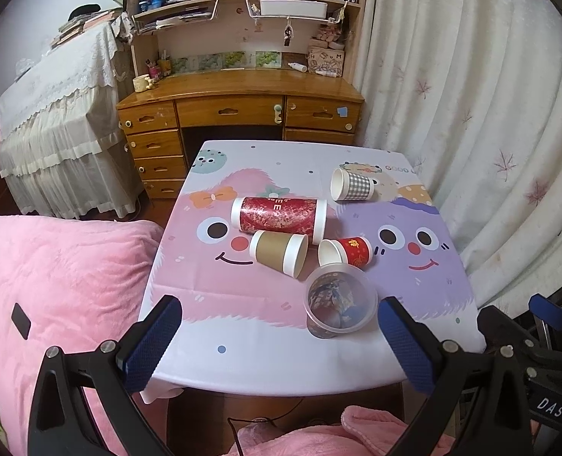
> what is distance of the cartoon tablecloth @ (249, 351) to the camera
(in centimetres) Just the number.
35.2
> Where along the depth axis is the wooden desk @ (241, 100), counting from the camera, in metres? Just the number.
1.114
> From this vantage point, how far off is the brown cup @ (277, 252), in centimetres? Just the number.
42.5
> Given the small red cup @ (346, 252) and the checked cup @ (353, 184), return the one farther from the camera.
checked cup
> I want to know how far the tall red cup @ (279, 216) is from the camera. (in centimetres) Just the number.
46.5
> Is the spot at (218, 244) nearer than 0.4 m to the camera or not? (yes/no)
no
